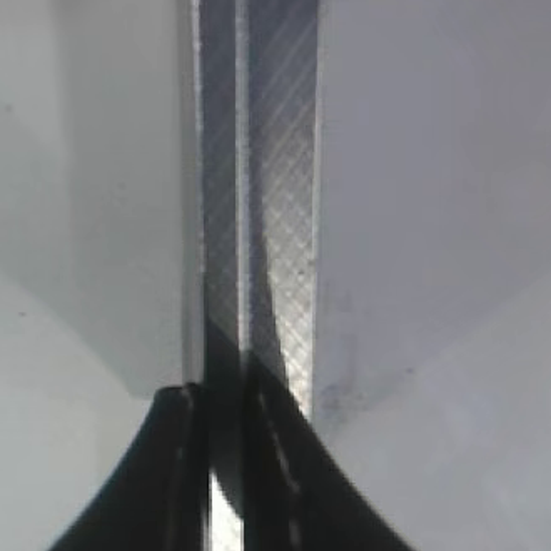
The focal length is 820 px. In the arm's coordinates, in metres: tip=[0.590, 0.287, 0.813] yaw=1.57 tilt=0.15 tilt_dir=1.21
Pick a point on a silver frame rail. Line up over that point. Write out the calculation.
Silver frame rail: at (259, 191)
Spot straight below the gripper: (219, 440)
Offset right in the picture ≈ 0.005 m
Offset up in the picture ≈ 0.042 m
Picture right, in the arm's axes = (cos(yaw), sin(yaw)) = (cos(1.57), sin(1.57)) = (0.001, 1.000)
Picture up, in the arm's axes = (-sin(yaw), cos(yaw)) = (-1.000, 0.001)
Move = offset right × picture right + offset up × picture up = 0.005 × (0.001, 1.000) + 0.042 × (-1.000, 0.001) = (-0.042, 0.005) m
New position = tip + move = (0.590, 0.287) + (-0.042, 0.005) = (0.548, 0.292) m
Length of the move = √((-0.042)² + 0.005²) = 0.042 m
Lined up before moving (within 0.02 m)? 0.042 ≥ 0.02, so no
